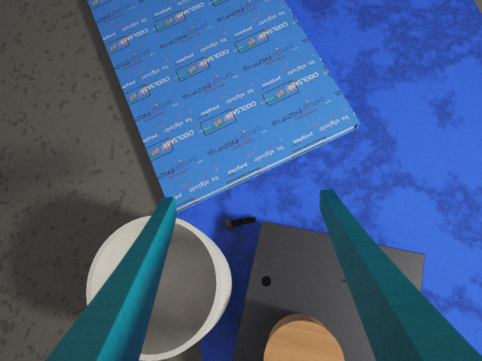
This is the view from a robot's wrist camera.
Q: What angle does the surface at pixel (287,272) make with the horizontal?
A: 0°
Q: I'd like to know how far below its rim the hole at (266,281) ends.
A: 14 mm
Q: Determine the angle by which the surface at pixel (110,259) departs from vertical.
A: 1°
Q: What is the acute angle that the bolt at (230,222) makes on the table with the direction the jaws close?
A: 6°
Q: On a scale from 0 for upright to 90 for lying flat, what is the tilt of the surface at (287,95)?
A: 90°
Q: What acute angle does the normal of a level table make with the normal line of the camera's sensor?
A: 17°
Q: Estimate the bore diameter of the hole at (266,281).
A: 7 mm
